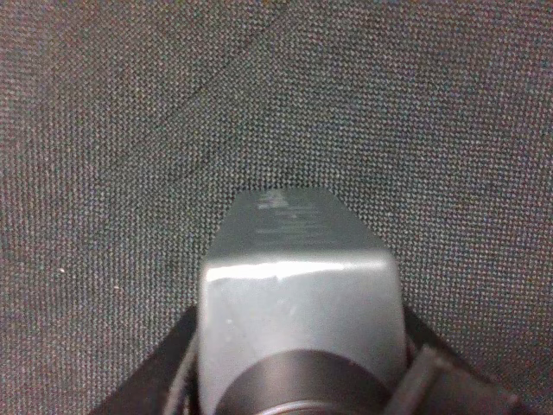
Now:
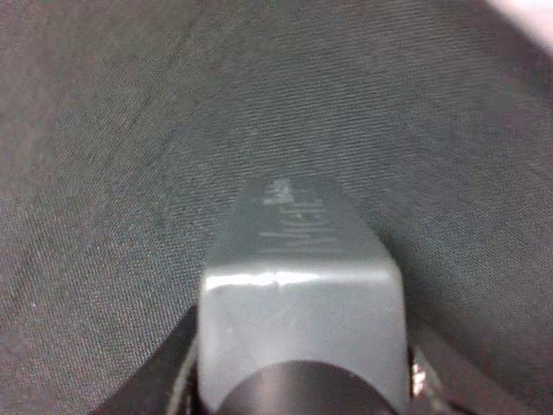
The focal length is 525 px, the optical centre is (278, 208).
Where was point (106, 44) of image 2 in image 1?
out of view
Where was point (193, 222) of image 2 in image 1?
hidden
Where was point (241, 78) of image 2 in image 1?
[352, 85]
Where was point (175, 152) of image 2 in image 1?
[226, 164]
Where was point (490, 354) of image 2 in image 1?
out of view
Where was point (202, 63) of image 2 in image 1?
[302, 48]
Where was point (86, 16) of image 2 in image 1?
out of view
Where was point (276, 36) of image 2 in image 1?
[420, 40]
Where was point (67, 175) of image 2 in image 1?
[58, 153]
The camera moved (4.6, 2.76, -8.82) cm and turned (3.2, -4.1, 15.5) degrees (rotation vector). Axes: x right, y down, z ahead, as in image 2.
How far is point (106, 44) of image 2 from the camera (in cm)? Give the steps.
In image 1: out of view, so can't triangulate
Estimated depth ≈ 26.9 cm
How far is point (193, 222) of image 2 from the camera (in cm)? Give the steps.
In image 1: hidden, so can't triangulate
Estimated depth ≈ 27.7 cm
